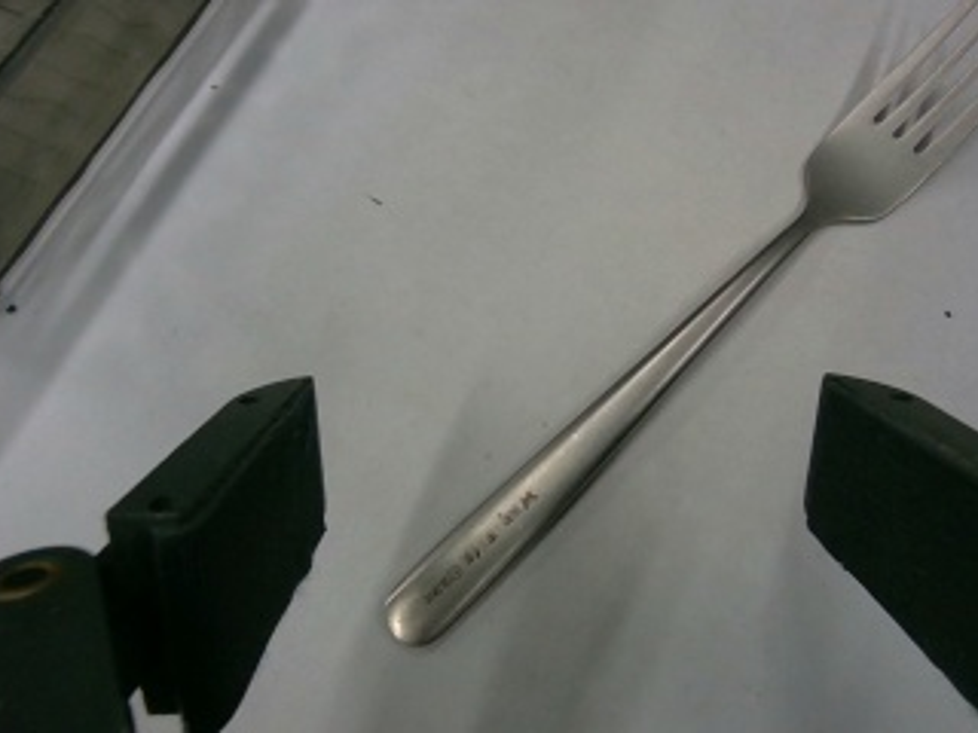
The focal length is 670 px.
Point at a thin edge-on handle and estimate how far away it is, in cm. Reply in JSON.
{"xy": [472, 557], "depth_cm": 13.4}
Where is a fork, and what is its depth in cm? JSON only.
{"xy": [906, 126], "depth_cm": 16.0}
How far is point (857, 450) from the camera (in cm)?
8.7
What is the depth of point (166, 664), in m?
0.065
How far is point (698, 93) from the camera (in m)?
0.167
